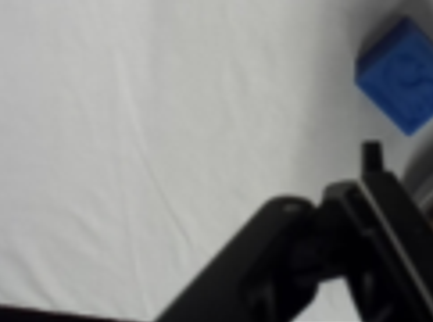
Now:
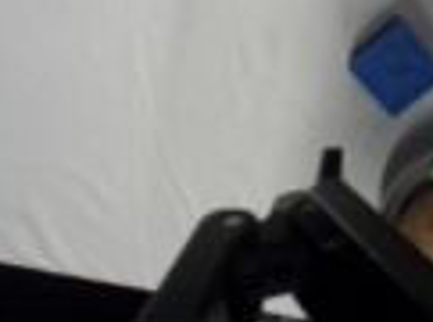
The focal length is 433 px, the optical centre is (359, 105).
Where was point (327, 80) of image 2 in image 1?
[331, 94]
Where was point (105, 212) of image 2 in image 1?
[98, 247]
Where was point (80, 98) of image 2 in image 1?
[61, 127]
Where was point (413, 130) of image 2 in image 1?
[428, 143]
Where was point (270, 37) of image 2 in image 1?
[265, 50]
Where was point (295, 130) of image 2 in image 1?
[299, 150]
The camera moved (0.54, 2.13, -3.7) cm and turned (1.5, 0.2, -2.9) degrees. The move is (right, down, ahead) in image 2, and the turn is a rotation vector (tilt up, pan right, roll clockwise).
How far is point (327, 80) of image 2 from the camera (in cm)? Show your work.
In image 1: (331, 94)
Lens distortion: small
Corrected for the turn = (331, 94) rotated by (-1.5, -0.2, 2.9) degrees = (330, 104)
Disparity in y = 104 - 80 = 24 px
Pixels from centre = 104 - 105 = -1 px
Depth = (focal length × move down - pixels from centre × move ahead) / disparity = (433 × 2.13 - (-1) × (-3.7)) / 24 = (922.29 - 3.7) / 24 = 918.59 / 24 = 38.3 cm
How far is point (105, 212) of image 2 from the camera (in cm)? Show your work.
In image 1: (98, 247)
Lens distortion: small
Corrected for the turn = (98, 247) rotated by (-1.5, -0.2, 2.9) degrees = (86, 246)
Disparity in y = 246 - 212 = 34 px
Pixels from centre = 246 - 105 = 141 px
Depth = (focal length × move down - pixels from centre × move ahead) / disparity = (433 × 2.13 - 141 × (-3.7)) / 34 = (922.29 - (-521.7)) / 34 = 1443.99 / 34 = 42.5 cm
